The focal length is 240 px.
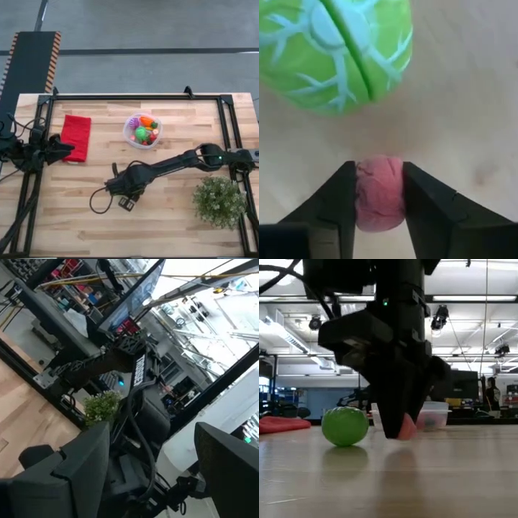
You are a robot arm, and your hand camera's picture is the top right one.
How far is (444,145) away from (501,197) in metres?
0.042

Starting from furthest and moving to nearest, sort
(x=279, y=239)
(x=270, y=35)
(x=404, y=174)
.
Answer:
(x=404, y=174) → (x=270, y=35) → (x=279, y=239)

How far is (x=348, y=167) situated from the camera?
3.85 inches

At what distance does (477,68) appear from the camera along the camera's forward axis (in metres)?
0.105

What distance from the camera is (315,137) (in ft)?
0.365

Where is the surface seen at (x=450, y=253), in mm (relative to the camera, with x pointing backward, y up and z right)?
(-64, -32, 16)

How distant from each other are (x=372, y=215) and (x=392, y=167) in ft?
0.064

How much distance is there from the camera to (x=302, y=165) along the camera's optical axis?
0.380 feet

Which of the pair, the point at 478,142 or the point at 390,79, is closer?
the point at 390,79

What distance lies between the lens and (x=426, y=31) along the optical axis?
0.099 metres

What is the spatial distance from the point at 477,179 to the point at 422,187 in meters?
0.053

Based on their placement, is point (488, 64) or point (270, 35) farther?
point (488, 64)

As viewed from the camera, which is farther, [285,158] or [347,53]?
[285,158]

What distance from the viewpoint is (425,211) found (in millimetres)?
78

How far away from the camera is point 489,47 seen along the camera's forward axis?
103 millimetres

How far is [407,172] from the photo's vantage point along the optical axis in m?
0.095

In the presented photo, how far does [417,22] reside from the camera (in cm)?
9.7

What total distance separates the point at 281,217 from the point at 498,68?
0.127 meters

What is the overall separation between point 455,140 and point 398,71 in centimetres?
5.7

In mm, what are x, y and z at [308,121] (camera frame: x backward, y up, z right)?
(-108, 3, -37)

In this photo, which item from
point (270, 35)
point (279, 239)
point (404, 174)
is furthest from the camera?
point (404, 174)

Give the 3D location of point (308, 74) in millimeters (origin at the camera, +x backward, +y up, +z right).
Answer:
(-60, 14, -20)

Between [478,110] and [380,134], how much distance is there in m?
0.044
